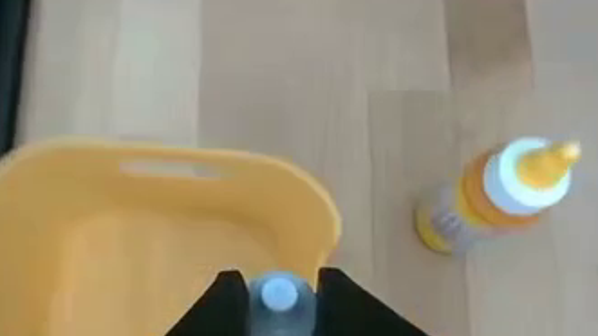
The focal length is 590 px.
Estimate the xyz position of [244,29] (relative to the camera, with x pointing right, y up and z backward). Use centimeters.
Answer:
(-3.2, 7.9, -33.8)

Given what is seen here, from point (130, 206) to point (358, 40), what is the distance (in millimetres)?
160

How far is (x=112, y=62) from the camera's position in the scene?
12.68 inches

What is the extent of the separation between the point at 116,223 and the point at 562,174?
0.656 ft

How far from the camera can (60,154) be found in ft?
0.75

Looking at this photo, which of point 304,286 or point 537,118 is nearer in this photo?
point 304,286

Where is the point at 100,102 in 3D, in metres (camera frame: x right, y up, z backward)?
(-0.110, 0.037, -0.314)

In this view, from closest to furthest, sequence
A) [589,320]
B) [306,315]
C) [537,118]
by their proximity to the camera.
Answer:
[306,315] → [589,320] → [537,118]

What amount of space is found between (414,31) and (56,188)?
218mm

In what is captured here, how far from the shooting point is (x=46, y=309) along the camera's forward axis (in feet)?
0.88

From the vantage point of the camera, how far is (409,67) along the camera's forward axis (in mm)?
342

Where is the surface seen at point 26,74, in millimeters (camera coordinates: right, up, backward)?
(-153, 52, -313)

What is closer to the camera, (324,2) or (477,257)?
(477,257)

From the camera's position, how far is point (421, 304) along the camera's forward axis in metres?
0.30

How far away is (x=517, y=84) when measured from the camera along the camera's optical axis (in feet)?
1.14

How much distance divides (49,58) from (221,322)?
0.28 m

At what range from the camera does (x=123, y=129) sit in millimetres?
311

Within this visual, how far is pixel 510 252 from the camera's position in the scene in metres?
0.32

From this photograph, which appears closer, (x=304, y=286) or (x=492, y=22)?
(x=304, y=286)

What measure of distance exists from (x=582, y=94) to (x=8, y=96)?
0.32m

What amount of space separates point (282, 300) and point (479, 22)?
29.6 centimetres

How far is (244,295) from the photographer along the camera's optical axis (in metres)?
0.09

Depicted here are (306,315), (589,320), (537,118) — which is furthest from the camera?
(537,118)
